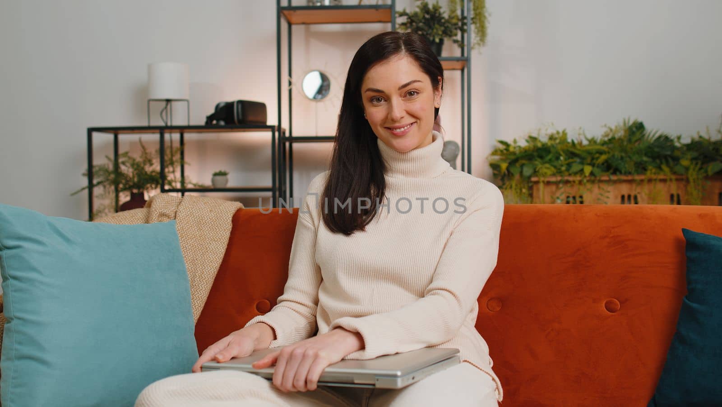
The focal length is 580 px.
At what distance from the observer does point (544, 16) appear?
3.68m

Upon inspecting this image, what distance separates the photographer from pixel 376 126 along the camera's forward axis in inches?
52.9

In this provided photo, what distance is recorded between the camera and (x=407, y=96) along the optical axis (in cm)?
132

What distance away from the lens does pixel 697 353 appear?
3.96ft

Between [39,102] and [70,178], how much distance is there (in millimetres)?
546

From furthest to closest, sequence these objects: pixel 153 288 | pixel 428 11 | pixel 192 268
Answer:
1. pixel 428 11
2. pixel 192 268
3. pixel 153 288

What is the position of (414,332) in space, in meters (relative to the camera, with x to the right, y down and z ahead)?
(0.09, 0.23, 1.03)

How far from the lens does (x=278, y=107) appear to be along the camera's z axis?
3607 millimetres

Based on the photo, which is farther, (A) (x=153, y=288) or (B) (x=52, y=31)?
(B) (x=52, y=31)

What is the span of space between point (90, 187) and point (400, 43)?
9.23 feet

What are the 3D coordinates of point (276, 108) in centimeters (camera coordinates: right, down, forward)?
(-57, -64, 391)

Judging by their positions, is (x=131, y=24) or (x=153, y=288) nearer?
(x=153, y=288)

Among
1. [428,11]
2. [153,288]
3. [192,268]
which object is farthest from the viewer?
[428,11]

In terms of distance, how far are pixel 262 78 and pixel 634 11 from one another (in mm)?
2398

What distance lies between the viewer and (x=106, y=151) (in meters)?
3.99

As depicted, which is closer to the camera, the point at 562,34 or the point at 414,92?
the point at 414,92

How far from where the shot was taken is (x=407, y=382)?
2.81ft

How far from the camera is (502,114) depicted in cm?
376

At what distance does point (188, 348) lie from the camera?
4.23ft

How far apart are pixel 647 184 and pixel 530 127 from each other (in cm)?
81

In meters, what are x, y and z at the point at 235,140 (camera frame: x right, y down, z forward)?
(-0.85, -0.42, 3.93)

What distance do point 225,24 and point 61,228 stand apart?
295 cm

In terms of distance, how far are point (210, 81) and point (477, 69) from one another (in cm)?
176
